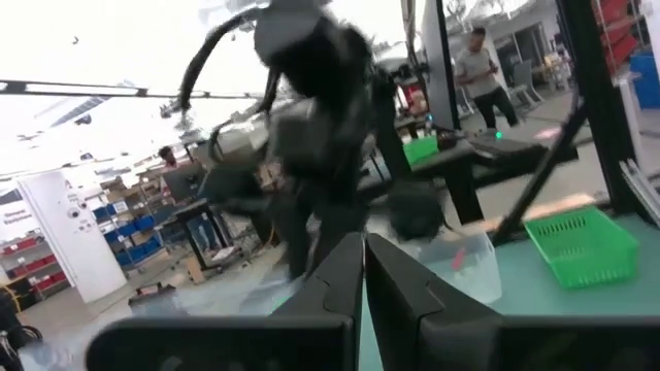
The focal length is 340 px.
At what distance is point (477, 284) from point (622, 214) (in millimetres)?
322

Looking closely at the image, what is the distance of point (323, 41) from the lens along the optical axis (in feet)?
0.78

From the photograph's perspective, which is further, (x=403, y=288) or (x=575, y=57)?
(x=575, y=57)

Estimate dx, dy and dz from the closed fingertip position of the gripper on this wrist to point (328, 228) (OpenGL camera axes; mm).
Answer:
(-14, -12, -149)

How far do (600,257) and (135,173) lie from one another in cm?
529.1

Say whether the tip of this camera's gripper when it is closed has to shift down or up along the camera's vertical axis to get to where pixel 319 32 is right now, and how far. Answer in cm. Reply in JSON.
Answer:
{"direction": "up", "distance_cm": 12.9}

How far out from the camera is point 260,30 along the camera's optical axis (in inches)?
9.92

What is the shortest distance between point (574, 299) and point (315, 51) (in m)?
0.49

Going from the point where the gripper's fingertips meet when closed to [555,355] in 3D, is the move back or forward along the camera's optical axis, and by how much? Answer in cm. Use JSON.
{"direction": "back", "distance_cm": 7.3}

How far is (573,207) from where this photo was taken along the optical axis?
0.68 metres

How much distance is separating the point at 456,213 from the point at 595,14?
26.13 inches

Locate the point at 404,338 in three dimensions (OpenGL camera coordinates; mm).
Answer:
(14, -29, -65)

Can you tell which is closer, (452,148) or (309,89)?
(309,89)

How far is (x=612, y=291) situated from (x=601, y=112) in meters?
0.31

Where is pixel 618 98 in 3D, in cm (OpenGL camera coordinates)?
(48.8, 15.5, -56.5)

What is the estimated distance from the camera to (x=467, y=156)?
1.06 m

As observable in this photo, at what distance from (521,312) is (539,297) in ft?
0.14

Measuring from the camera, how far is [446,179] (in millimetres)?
1083

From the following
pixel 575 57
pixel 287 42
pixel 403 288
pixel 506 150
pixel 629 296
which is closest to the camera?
pixel 403 288

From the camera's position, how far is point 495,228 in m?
0.70

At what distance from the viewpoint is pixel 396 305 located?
0.228 feet

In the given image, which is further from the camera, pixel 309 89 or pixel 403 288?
pixel 309 89

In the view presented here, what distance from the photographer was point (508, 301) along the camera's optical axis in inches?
20.42

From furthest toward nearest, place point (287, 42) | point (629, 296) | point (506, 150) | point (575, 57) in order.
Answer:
point (506, 150) > point (575, 57) > point (629, 296) > point (287, 42)

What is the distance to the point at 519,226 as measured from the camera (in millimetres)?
666

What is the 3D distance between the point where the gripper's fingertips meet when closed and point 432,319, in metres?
0.05

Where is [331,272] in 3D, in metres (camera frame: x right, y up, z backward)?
(0.000, -0.019, -0.076)
